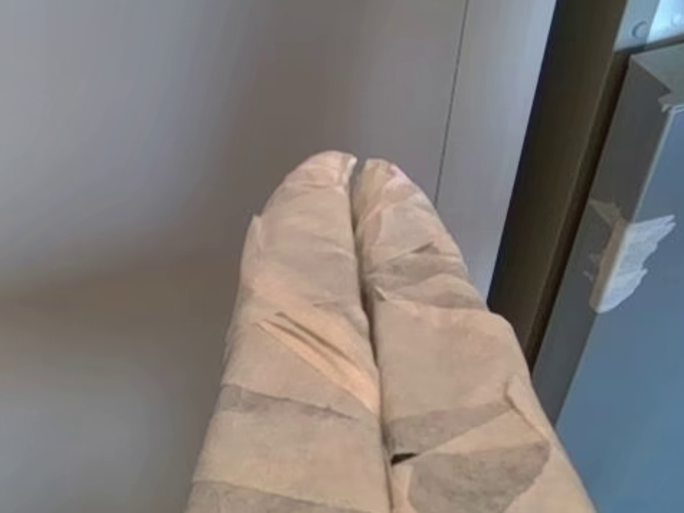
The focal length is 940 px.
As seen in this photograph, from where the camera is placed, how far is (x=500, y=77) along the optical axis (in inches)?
24.71

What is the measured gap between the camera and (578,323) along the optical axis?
29.74 inches

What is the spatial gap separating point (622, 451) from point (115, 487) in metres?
0.496

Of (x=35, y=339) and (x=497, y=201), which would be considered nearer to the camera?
(x=35, y=339)

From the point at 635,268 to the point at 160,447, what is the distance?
1.291ft

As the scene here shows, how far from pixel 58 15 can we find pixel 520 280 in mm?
474

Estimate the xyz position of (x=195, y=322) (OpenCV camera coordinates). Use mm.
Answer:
(-106, 46, 665)

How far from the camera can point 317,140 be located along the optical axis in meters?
0.593

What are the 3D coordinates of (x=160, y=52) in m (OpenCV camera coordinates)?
(-0.098, -0.110, 0.496)

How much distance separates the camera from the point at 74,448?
704 mm

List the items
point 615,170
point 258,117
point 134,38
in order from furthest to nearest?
point 615,170
point 258,117
point 134,38

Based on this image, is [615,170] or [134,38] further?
[615,170]

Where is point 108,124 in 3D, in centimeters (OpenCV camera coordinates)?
(-13.1, -7.4, 51.4)

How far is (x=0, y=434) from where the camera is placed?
0.656 m

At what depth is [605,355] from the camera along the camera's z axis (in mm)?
783

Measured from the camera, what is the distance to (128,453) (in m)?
0.739

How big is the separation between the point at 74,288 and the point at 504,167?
0.322 metres

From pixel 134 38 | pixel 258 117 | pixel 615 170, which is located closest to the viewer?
pixel 134 38

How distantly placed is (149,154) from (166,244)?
7.7 cm

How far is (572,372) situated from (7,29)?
53.2cm

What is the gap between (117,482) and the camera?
2.497 ft

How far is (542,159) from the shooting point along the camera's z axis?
72.4cm

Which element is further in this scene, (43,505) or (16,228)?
(43,505)
